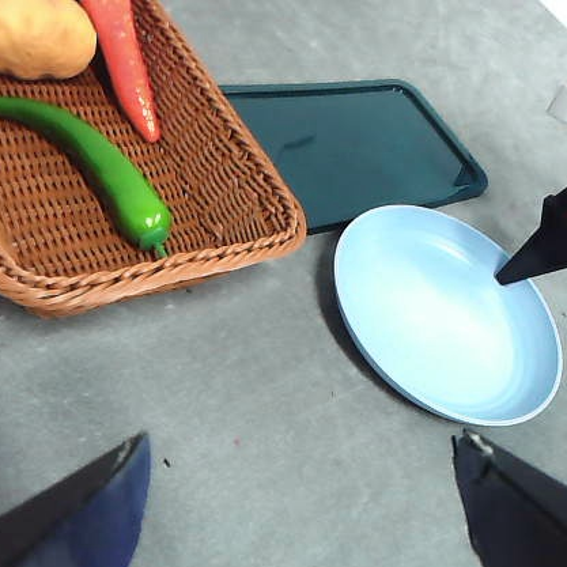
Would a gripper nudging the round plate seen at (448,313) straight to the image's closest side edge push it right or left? right
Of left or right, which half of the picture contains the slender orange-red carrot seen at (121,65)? left
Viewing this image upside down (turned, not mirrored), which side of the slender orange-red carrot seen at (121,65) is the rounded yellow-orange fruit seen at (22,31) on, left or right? right
